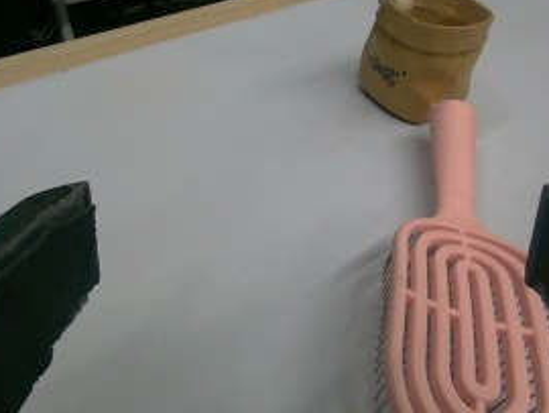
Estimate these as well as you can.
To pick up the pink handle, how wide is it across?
around 1 inch

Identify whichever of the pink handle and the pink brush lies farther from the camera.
the pink handle

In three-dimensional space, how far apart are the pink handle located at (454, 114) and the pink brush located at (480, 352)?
around 6 inches

